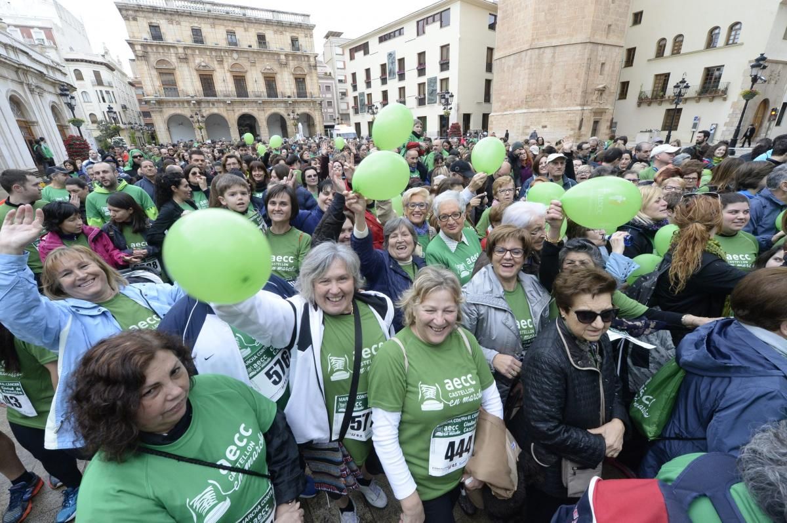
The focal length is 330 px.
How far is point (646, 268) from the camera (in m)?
2.66
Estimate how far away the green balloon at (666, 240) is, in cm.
272.5
